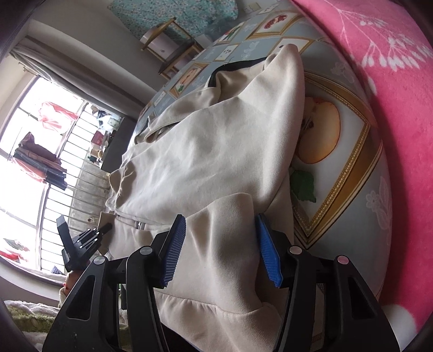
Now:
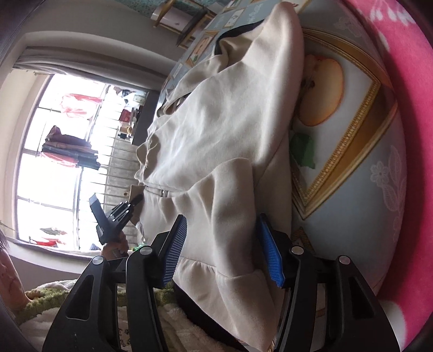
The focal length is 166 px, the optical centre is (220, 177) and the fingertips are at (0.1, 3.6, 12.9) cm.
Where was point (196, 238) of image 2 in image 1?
[185, 275]
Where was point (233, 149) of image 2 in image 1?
[232, 184]
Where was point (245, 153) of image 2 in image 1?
[246, 189]
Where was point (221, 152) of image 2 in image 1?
[218, 187]
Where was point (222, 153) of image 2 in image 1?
[220, 187]
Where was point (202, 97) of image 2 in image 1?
[192, 128]
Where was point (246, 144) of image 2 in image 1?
[246, 179]
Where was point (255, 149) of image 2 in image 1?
[256, 185]
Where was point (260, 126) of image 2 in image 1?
[262, 162]
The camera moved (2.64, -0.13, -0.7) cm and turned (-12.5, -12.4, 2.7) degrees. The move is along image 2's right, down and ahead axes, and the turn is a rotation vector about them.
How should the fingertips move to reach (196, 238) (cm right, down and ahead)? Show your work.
Same point in image 1: (185, 275)
Lens distortion: too large to triangulate
Depth by eye ≈ 16.5 cm
Right of the camera ≈ -2.5 cm
Down from the camera ≈ 6.4 cm
From the fingertips = (right, down, depth) − fingertips = (-2.5, 6.4, 16.5) − (0.1, 3.6, 12.9) = (-2.6, 2.8, 3.6) cm
Between the fingers? no
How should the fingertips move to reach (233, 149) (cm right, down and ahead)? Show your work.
Same point in image 1: (232, 184)
Lens distortion: small
Corrected for the turn = (232, 184) rotated by (12.5, 12.4, -2.7) degrees = (269, 145)
Shift in x = 269 − 233 = 36 px
Pixels from centre = 269 − 220 = 49 px
Depth = (focal length × move right − pixels from centre × move ahead) / shift = (166 × 2.64 − 49 × (-0.7)) / 36 = (438.24 − (-34.3)) / 36 = 472.54 / 36 = 13.1 cm
Right of the camera = (x − centre x) × depth / focal length = (233 − 220) × 13.1 / 166 = 1.0 cm
Down from the camera = (y − centre y) × depth / focal length = (149 − 177) × 13.1 / 166 = -2.2 cm
From the fingertips = (right, down, depth) − fingertips = (1.0, -2.2, 13.1) − (0.1, 3.6, 12.9) = (0.9, -5.8, 0.2) cm
Between the fingers? no
